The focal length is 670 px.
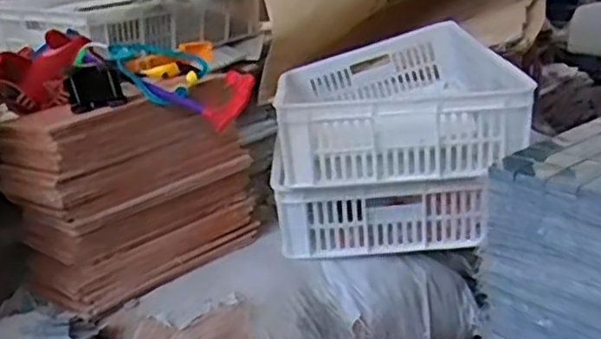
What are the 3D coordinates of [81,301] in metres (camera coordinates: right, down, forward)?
(-0.351, 0.211, 1.082)

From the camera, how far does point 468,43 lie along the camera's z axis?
1411 mm

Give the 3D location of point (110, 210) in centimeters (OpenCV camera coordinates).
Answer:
(-29.9, 6.4, 106.4)

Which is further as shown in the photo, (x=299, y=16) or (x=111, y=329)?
(x=299, y=16)

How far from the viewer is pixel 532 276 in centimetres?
101.1

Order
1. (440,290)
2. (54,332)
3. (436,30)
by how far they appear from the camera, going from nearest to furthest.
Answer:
(54,332), (440,290), (436,30)

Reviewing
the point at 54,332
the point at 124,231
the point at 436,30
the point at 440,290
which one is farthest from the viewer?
the point at 436,30

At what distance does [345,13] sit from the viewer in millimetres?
1752

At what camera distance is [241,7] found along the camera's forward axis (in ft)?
6.046

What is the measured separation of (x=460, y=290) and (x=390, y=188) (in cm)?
26.7

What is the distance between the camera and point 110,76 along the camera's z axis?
1052mm

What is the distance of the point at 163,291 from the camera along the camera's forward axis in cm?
111.5

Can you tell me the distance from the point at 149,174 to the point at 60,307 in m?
0.269

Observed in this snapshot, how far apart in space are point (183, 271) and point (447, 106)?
0.538m

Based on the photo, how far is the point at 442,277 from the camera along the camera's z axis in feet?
4.066

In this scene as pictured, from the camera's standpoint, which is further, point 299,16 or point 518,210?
point 299,16

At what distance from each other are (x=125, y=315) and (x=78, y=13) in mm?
721

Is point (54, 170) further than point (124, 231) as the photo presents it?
No

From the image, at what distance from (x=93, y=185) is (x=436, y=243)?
0.604m

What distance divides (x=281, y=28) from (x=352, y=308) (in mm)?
828

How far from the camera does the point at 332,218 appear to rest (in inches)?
46.47

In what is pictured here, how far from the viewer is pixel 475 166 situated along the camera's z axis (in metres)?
1.130

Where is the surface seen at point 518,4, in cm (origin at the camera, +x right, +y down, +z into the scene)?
(81.1, -61.2, 250.7)
